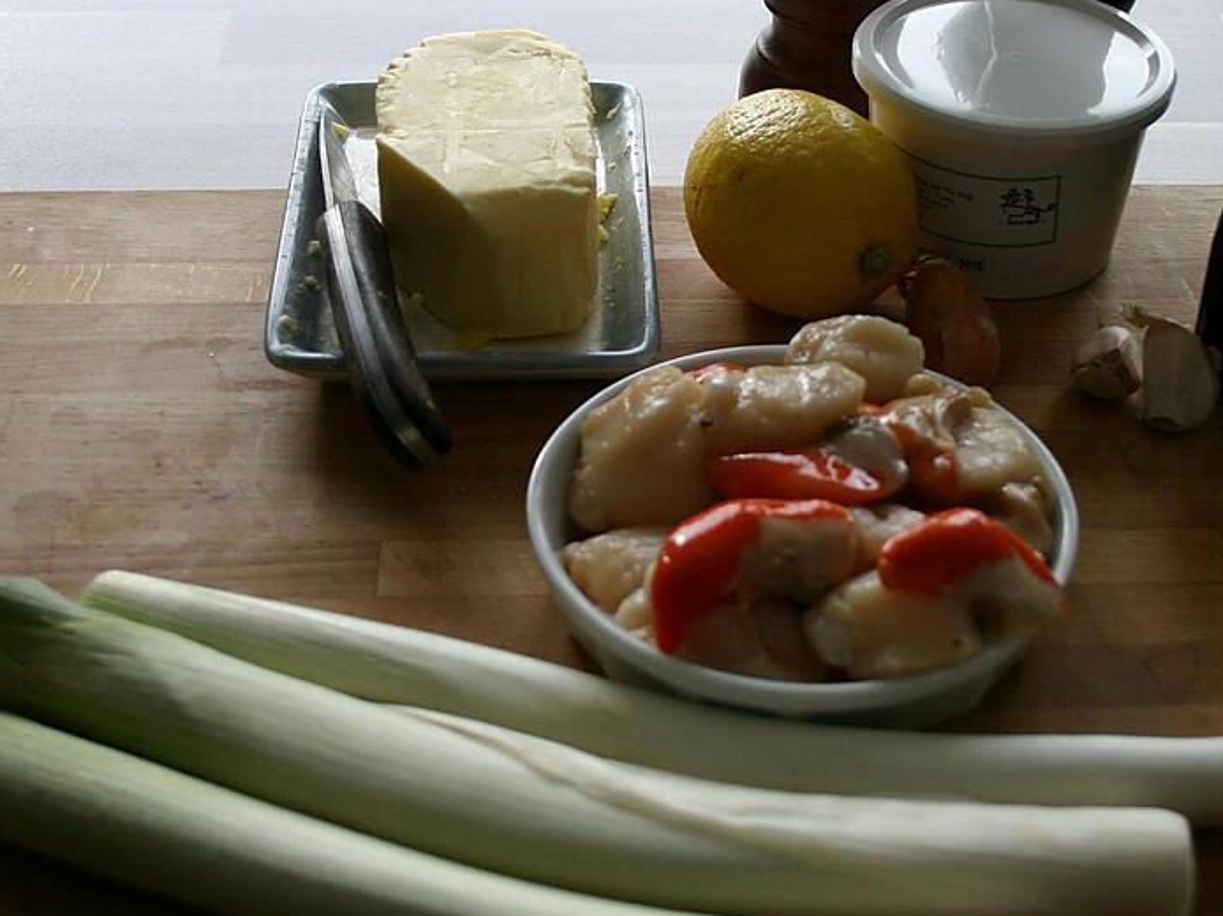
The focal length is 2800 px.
The distance between the lens and the tub lid is 0.875 m.
The distance between the lens and the butter knife is 0.818 m.
The distance between the lens and the white ceramic bowl is 0.706 m.
The distance between the lens and the leek located at (570, 791) is 0.685 m.
The distance between the lens and the metal serving dish is 0.849 m.
The distance between the lens and pixel (832, 663) is 0.709 m.
The distance from the camera to pixel (467, 148) is 0.846 m.
Measured from the camera, pixel (871, 185) is 0.837 m away.
